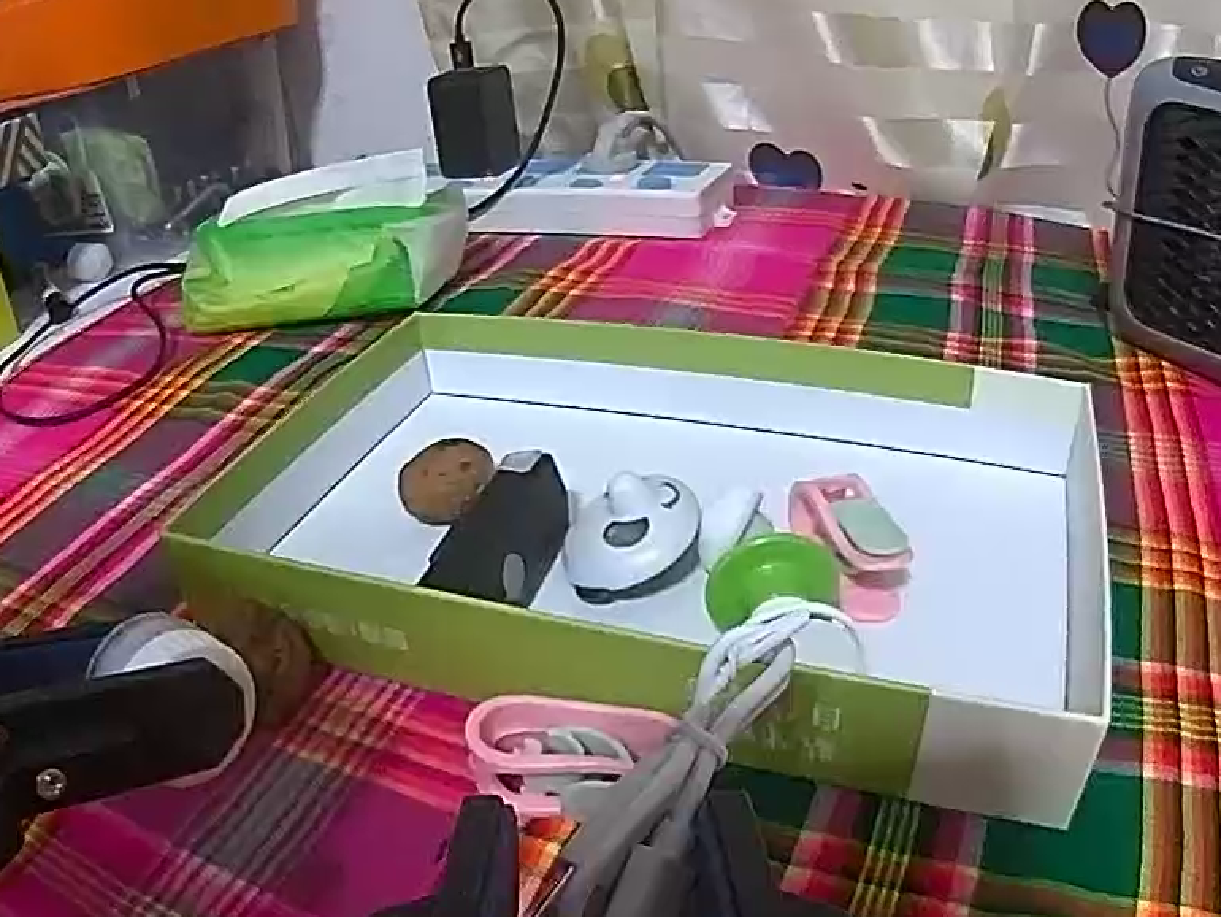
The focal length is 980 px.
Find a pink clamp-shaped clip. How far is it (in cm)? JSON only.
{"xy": [841, 513], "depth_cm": 25.3}
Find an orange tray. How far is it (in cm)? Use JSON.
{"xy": [137, 11], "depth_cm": 48.1}
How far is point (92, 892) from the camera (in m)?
0.20
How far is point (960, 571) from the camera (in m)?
0.26
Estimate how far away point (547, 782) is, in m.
0.21
